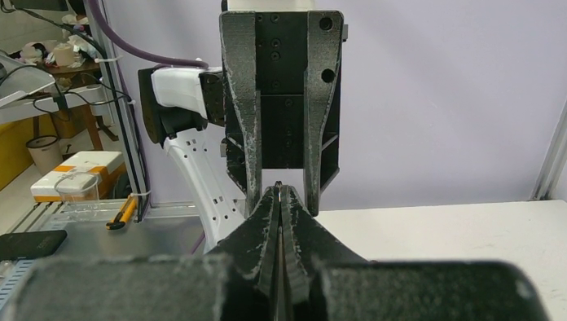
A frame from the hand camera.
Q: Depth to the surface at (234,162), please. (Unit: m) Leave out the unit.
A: 0.231
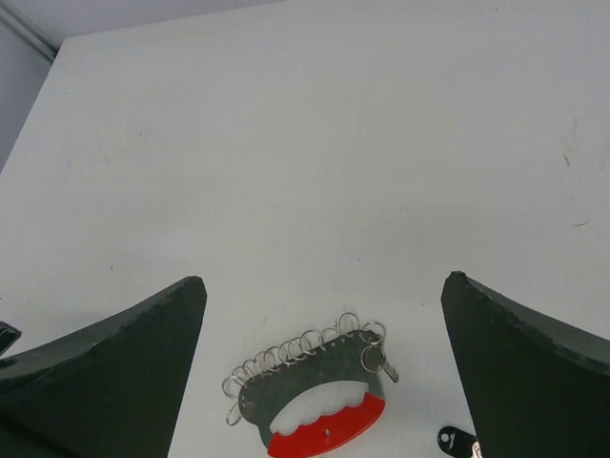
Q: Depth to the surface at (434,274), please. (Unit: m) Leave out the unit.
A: 0.388
